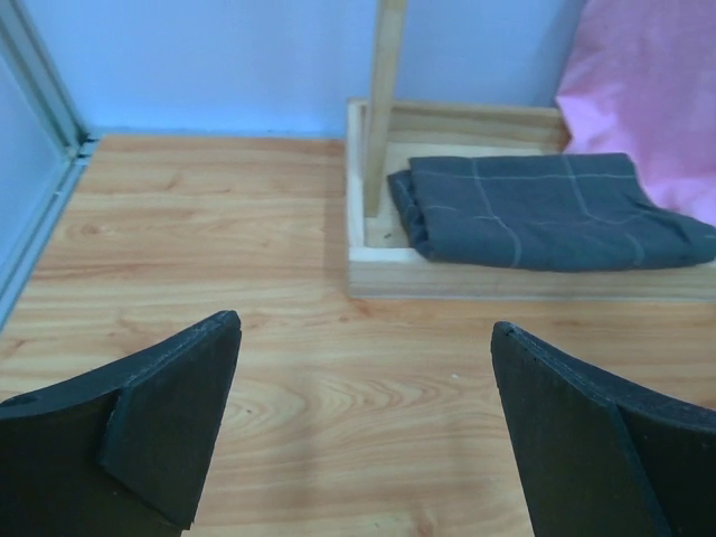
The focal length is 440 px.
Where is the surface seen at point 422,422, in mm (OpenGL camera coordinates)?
(43, -111, -324)

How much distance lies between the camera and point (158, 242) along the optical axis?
0.41m

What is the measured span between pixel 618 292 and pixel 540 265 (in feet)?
0.38

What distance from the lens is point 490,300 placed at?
0.40m

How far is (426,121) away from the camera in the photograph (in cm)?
50.3

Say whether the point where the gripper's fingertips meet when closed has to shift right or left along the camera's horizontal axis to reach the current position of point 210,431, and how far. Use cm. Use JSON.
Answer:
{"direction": "left", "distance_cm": 4.4}

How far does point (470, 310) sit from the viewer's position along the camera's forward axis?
389mm

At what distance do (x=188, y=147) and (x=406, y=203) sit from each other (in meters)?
0.27

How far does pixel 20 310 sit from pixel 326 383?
0.26 metres

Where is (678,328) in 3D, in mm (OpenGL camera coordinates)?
(284, -51, -391)

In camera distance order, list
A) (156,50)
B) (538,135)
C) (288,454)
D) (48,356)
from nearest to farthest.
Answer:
1. (288,454)
2. (48,356)
3. (156,50)
4. (538,135)

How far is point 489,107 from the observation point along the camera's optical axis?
0.50m

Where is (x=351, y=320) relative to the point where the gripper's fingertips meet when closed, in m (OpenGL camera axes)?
(-0.010, -0.022, -0.225)

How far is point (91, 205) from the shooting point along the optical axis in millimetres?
437

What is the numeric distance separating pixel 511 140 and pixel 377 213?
207 millimetres

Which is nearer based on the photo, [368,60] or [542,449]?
[542,449]

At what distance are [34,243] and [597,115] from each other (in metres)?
0.62

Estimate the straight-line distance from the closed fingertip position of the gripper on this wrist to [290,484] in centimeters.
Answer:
19.5

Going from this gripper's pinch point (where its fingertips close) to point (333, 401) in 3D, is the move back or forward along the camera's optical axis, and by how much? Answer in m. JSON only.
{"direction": "forward", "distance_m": 0.181}

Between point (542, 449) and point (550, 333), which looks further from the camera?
point (550, 333)

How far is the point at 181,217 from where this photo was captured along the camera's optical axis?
434 millimetres

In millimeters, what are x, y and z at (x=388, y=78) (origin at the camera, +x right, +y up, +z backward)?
(18, 146, -327)

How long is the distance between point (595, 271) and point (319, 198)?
271 mm

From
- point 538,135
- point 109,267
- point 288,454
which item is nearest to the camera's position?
point 288,454

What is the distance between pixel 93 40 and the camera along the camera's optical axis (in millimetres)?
458

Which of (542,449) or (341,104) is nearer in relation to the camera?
(542,449)

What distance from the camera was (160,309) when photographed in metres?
0.37
